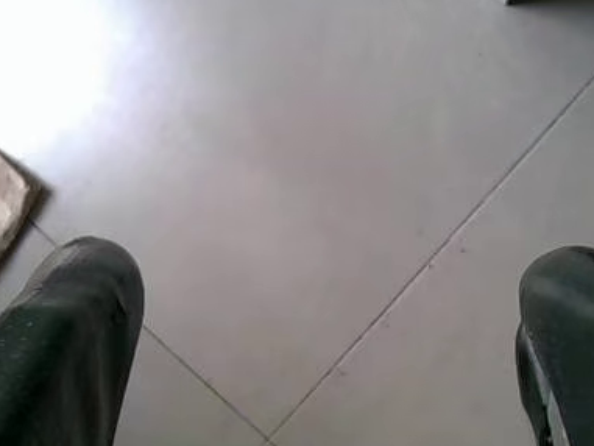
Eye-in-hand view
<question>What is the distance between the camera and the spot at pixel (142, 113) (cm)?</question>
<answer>68.3 centimeters</answer>
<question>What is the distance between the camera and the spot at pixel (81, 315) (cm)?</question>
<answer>7.3 centimeters</answer>
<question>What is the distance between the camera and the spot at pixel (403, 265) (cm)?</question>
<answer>63.7 centimeters</answer>
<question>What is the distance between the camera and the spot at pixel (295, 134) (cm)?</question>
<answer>64.9 centimeters</answer>
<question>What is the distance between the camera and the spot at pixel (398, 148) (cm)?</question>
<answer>62.9 centimeters</answer>
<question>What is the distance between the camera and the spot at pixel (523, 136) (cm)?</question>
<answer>60.4 centimeters</answer>
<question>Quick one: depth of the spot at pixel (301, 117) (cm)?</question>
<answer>64.6 centimeters</answer>
